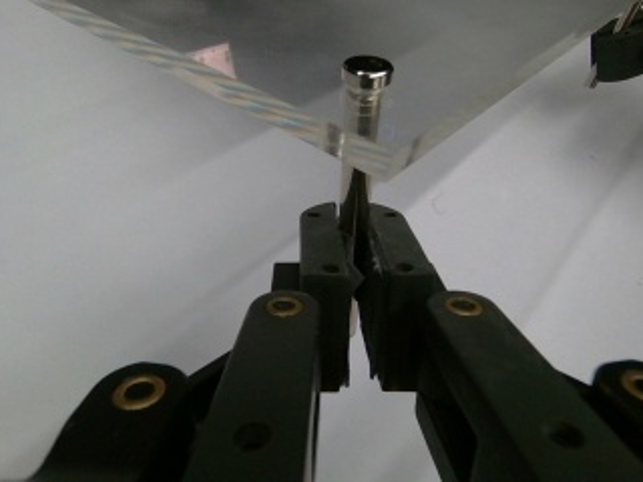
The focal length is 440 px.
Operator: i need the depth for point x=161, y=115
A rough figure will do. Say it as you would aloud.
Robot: twenty centimetres
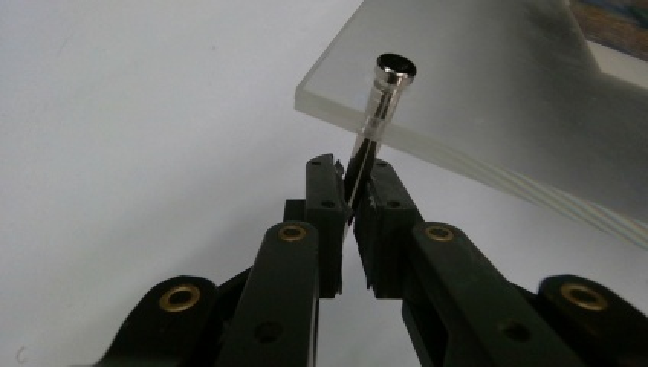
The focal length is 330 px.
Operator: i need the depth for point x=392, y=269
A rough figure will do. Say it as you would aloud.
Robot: eight centimetres
